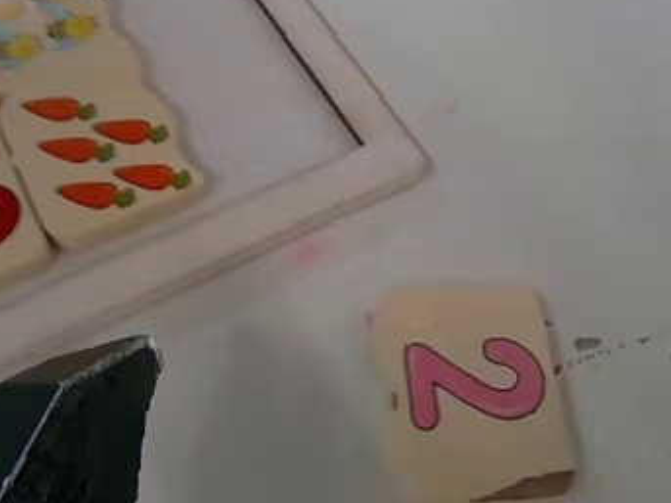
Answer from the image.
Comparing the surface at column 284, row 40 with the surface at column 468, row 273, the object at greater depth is the surface at column 284, row 40.
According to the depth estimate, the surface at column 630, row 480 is 11 cm from the camera.
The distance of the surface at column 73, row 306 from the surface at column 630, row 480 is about 9 cm.
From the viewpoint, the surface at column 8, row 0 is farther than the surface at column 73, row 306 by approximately 3 cm.
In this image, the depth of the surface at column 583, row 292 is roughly 13 cm.
